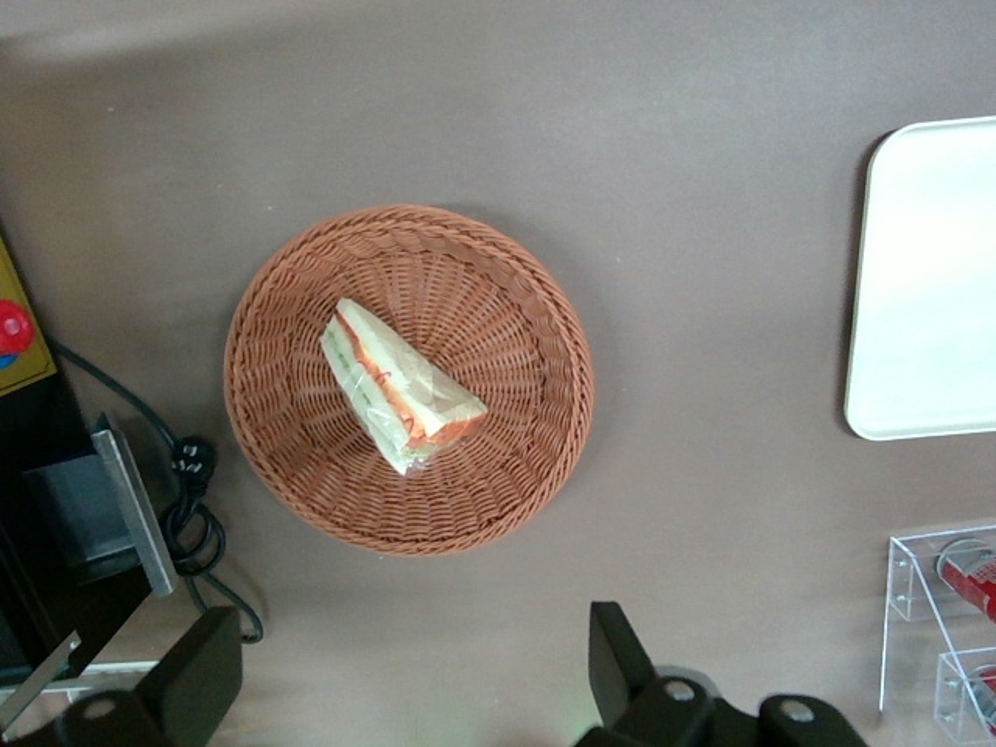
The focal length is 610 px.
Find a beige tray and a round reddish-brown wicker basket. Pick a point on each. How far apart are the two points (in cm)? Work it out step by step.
Beige tray: at (936, 280), depth ≈ 50.4 cm
Round reddish-brown wicker basket: at (514, 467), depth ≈ 53.3 cm
Gap in the image plane ≈ 38.9 cm
Depth gap = 53.3 - 50.4 = 2.9 cm
Distance = sqrt(gap in the image plane^2 + depth gap^2) = sqrt(38.9^2 + 2.9^2) = 39.0 cm
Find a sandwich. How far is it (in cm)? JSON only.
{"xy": [397, 388], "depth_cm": 46.0}
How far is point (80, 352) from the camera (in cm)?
52.1
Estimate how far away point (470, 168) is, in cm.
48.5
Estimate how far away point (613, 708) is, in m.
0.12
